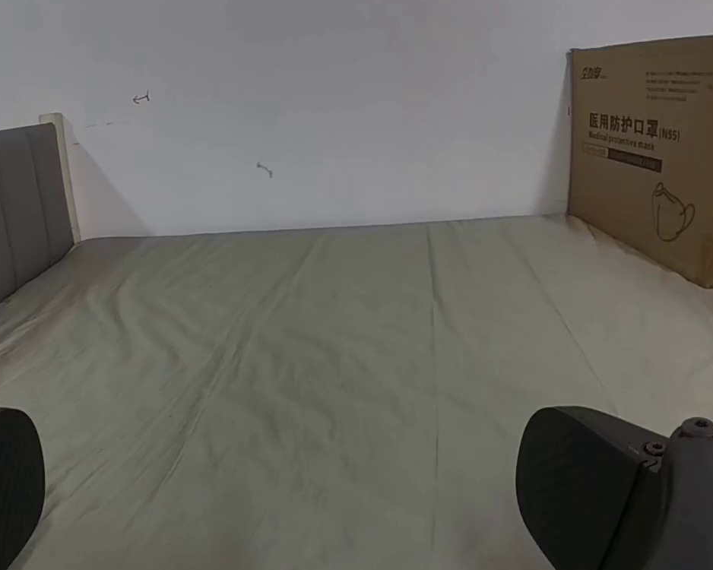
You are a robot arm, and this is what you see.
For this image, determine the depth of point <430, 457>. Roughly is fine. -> about 43 centimeters
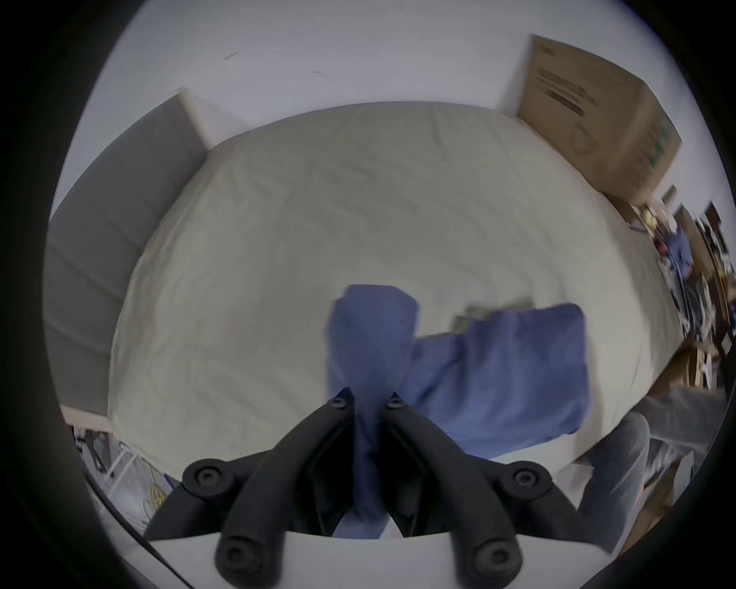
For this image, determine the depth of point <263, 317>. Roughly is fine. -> about 29 centimeters
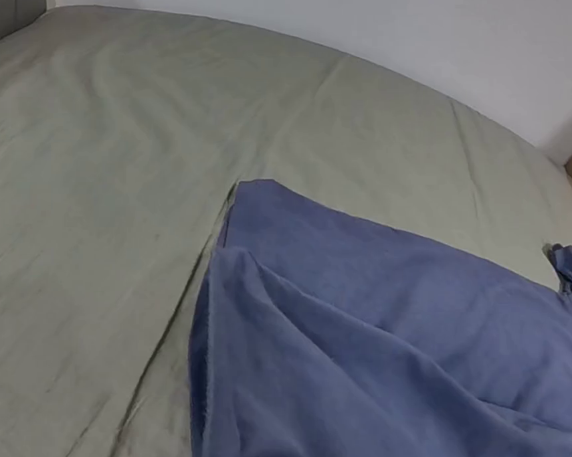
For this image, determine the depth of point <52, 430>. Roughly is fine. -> about 15 centimeters
